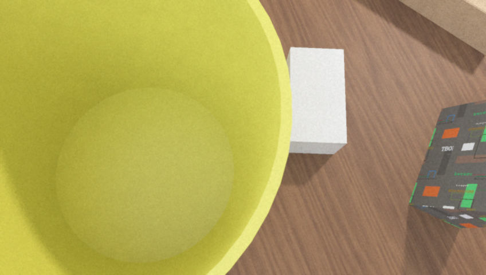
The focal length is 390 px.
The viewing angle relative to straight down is 15°.
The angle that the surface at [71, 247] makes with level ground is 74°.
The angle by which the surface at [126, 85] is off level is 74°.
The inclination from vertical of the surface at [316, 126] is 90°.
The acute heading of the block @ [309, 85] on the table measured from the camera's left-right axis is 88°.
